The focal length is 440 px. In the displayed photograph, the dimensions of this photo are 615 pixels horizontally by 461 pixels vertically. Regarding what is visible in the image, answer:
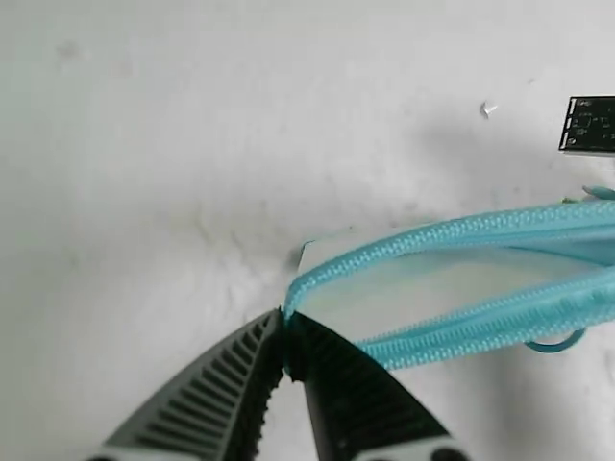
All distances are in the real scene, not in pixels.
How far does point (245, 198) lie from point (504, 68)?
0.697 feet

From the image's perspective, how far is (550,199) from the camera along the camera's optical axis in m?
0.313

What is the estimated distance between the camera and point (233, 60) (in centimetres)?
32.1

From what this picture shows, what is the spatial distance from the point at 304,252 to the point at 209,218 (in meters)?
0.071

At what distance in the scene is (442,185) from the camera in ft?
1.026

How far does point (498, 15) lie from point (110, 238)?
1.072ft

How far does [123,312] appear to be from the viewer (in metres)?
0.299

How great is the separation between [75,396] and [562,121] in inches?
15.36

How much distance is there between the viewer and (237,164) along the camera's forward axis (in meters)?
0.313

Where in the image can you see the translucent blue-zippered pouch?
(442, 289)

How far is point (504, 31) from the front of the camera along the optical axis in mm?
326

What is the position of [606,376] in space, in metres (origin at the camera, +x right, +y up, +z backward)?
(0.214, -0.105, -0.301)

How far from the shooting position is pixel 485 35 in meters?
0.326

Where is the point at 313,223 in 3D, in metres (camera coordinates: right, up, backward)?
(0.012, 0.001, -0.308)

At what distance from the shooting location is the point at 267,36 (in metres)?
0.324
